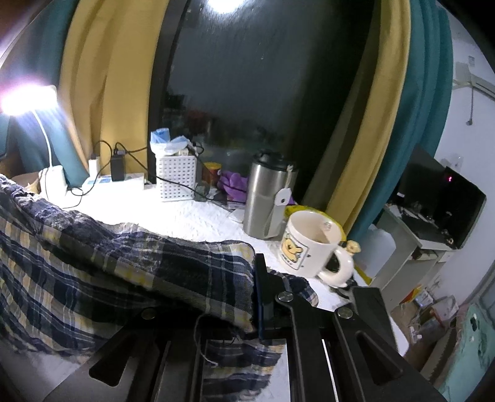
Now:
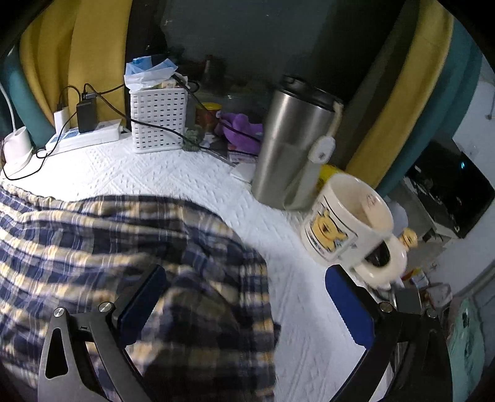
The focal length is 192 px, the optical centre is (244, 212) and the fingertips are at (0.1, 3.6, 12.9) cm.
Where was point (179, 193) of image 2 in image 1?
[194, 231]
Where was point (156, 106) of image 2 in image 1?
[175, 168]
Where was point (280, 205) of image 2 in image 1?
[262, 236]
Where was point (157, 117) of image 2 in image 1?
[176, 176]
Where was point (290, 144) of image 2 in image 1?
[264, 196]
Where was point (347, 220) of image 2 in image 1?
[301, 238]
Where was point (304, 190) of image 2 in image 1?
[274, 224]
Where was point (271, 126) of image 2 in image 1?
[251, 185]
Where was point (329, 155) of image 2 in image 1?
[288, 199]
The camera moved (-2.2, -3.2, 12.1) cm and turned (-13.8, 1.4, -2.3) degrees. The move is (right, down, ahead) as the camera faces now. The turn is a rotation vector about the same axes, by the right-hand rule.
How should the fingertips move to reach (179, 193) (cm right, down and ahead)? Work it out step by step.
Same point in image 1: (194, 231)
Lens distortion: too large to triangulate
Depth ≈ 24.5 cm
Right of the camera ≈ -8.7 cm
Down from the camera ≈ -2.5 cm
Offset = (right, down, depth) - fingertips = (-8.7, -2.5, 24.5) - (0.1, 3.6, 12.9) = (-8.8, -6.1, 11.6) cm
Would the fingertips close on that exact spot? no
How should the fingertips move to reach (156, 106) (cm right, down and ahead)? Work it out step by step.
Same point in image 1: (175, 168)
Lens distortion: too large to triangulate
Depth ≈ 24.1 cm
Right of the camera ≈ -13.7 cm
Down from the camera ≈ -16.4 cm
Offset = (right, down, depth) - fingertips = (-13.7, -16.4, 24.1) - (0.1, 3.6, 12.9) = (-13.8, -20.0, 11.2) cm
Would the fingertips close on that exact spot? no
